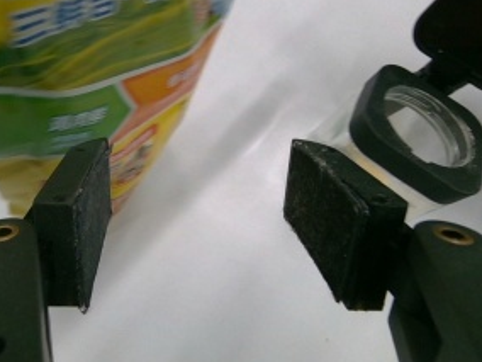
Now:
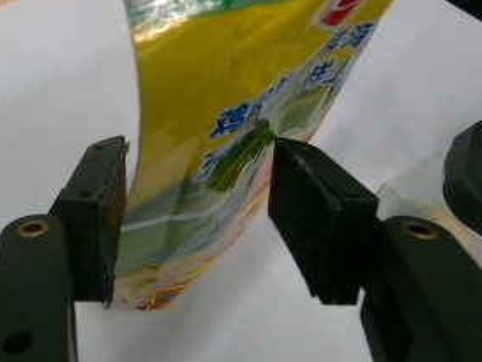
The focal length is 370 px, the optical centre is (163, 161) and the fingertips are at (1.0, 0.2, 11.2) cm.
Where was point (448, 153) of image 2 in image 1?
[359, 97]
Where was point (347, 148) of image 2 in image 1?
[282, 99]
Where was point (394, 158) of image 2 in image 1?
[322, 109]
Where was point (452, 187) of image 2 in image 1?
[355, 123]
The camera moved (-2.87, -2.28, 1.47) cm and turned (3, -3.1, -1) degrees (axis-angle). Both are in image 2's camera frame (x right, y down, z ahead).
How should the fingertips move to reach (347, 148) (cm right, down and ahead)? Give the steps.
In image 1: (282, 99)
Lens distortion: small
Corrected for the turn = (282, 99) rotated by (-3, 3.1, 1) degrees = (304, 120)
Shift in x = 304 − 347 = -43 px
Pixels from centre = 304 − 163 = 141 px
Depth = (focal length × move right − pixels from centre × move ahead) ÷ shift = (370 × (-2.87) − 141 × 1.47) ÷ (-43) = (-1061.9 − 207.27) ÷ (-43) = -1269.17 ÷ (-43) = 29.5 cm
Right of the camera = (x − centre x) × depth ÷ focal length = (347 − 163) × 29.5 ÷ 370 = 14.7 cm
Down from the camera = (y − centre y) × depth ÷ focal length = (148 − 161) × 29.5 ÷ 370 = -1.0 cm
From the fingertips = (right, down, depth) − fingertips = (14.7, -1.0, 29.5) − (1.0, 0.2, 11.2) = (13.7, -1.2, 18.3) cm
Between the fingers? no
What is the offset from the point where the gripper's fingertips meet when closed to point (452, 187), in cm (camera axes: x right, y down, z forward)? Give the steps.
In image 1: (355, 123)
Lens distortion: small
Corrected for the turn = (355, 123) rotated by (-3, 3.1, 1) degrees = (381, 145)
Shift in x = 381 − 452 = -71 px
Pixels from centre = 381 − 163 = 218 px
Depth = (focal length × move right − pixels from centre × move ahead) ÷ shift = (370 × (-2.87) − 218 × 1.47) ÷ (-71) = (-1061.9 − 320.46) ÷ (-71) = -1382.36 ÷ (-71) = 19.5 cm
Right of the camera ≈ 15.5 cm
Down from the camera ≈ 1.4 cm
From the fingertips = (right, down, depth) − fingertips = (15.5, 1.4, 19.5) − (1.0, 0.2, 11.2) = (14.5, 1.2, 8.3) cm
Between the fingers? no
